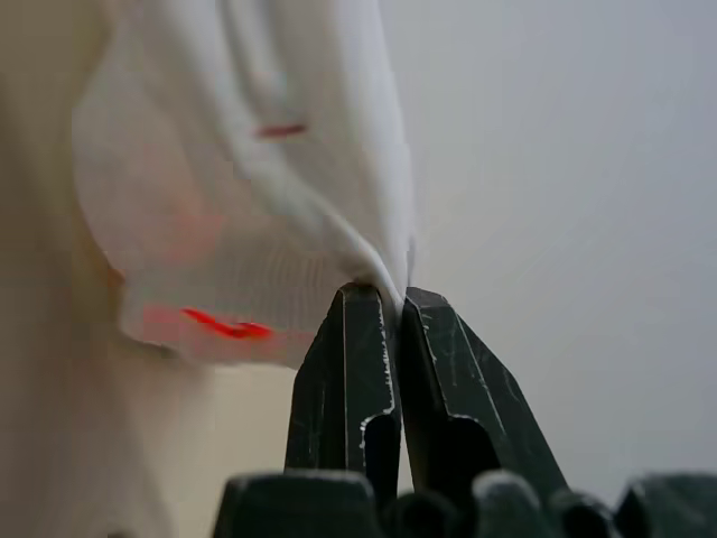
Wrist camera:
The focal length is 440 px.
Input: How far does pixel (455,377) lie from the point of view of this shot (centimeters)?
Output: 6.4 centimeters.
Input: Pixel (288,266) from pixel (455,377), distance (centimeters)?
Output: Around 5.1 centimeters, point to point.
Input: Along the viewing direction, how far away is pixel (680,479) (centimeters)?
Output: It's roughly 4.6 centimeters from the lens.
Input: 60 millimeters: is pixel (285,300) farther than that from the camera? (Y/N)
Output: Y
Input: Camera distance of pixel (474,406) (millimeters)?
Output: Estimated at 61 millimeters.
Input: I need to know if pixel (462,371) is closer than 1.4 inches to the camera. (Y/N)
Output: N
